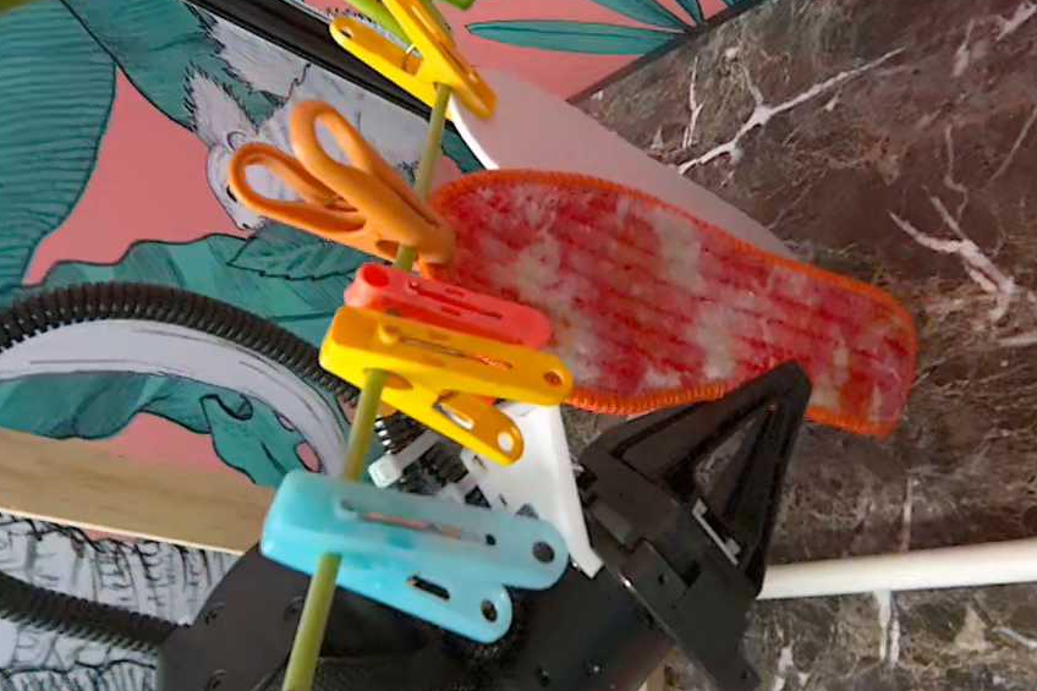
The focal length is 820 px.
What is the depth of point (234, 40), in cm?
74.2
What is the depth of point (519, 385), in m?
0.213
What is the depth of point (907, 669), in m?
0.330
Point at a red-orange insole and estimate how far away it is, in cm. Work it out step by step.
Position in the image: (675, 290)
Opposite edges: (632, 414), (698, 217)
Apparent span = √((698 − 632)² + (414 − 217)²) = 208 px
Real span ≈ 6.6 cm
Distance = focal length × real span / apparent span = 820 × 6.6 / 208 = 26.0 cm
